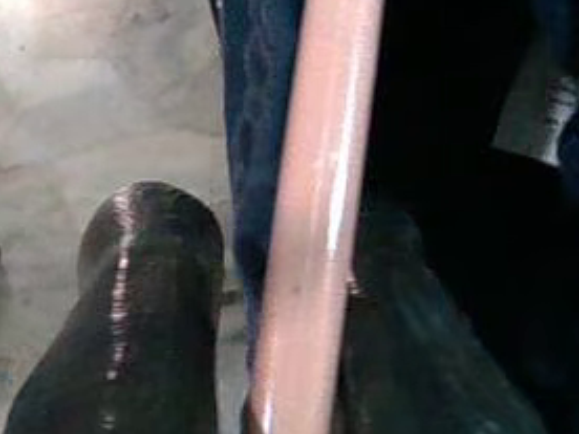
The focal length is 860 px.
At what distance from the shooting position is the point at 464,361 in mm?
67

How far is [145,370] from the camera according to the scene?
63 mm

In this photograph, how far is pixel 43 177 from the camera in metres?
1.103

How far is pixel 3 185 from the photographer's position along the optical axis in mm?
1101

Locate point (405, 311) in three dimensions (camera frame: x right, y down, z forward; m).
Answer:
(0.009, 0.008, 0.071)

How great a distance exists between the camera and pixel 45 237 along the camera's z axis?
1039 millimetres

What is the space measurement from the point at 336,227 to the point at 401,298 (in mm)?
11

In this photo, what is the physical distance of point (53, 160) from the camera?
44.08 inches

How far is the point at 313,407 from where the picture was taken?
6.5 centimetres

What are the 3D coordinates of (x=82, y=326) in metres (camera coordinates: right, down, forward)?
(-0.017, 0.009, 0.070)

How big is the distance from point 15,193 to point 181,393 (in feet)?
3.567

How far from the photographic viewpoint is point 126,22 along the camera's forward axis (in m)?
1.280

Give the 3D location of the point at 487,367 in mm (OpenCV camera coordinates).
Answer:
(15, 12, 68)

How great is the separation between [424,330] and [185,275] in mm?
21

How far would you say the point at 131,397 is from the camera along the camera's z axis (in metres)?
0.061
